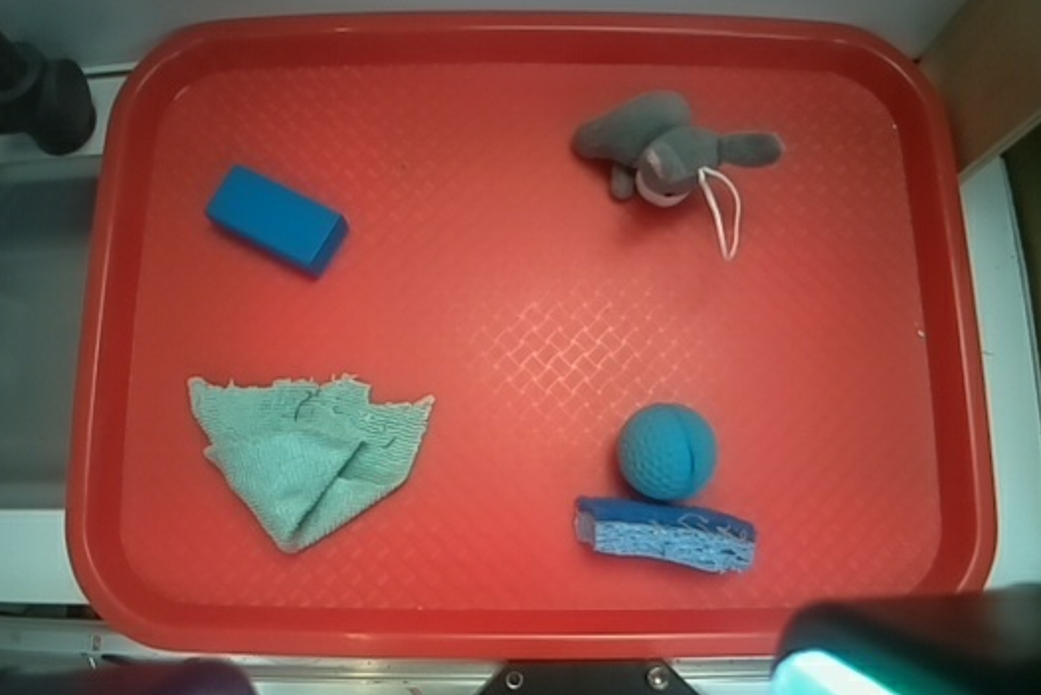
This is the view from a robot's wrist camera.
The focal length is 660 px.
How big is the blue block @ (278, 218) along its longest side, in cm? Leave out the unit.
6.2
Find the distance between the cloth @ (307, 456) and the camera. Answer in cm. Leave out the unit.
27.3
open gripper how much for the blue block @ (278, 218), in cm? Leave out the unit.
3.0
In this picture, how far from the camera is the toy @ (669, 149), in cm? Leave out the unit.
26.4
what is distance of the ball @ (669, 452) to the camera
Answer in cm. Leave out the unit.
25.9
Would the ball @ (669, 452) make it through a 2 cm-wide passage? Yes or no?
No
